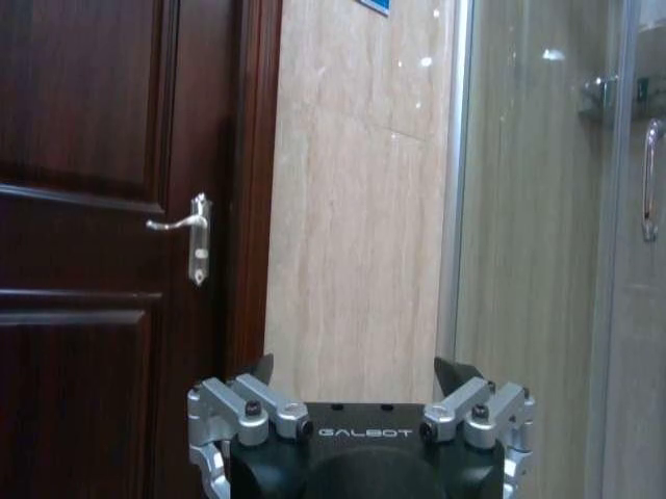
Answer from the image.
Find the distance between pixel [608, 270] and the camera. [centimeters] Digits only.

59.1

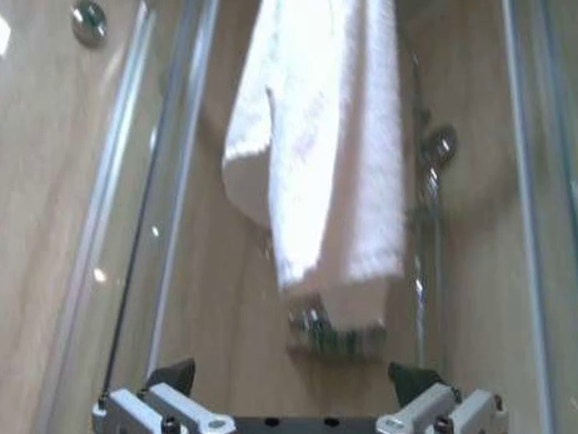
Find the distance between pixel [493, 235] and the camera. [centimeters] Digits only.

105.2

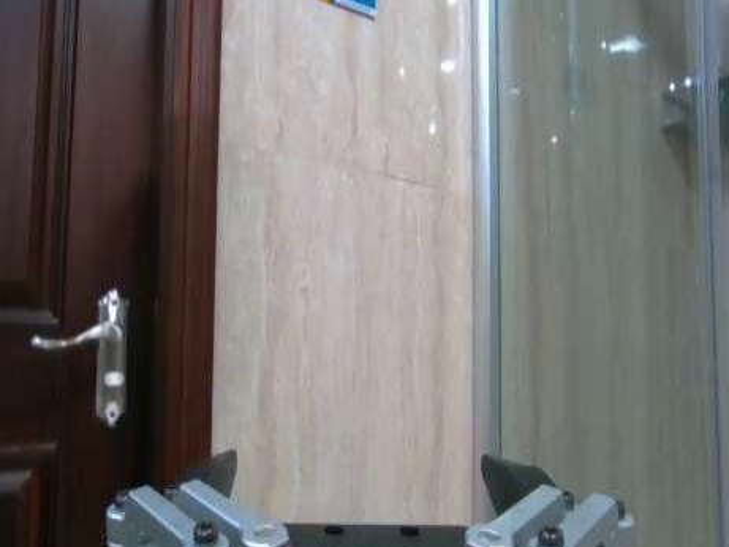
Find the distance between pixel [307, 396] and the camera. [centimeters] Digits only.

76.4

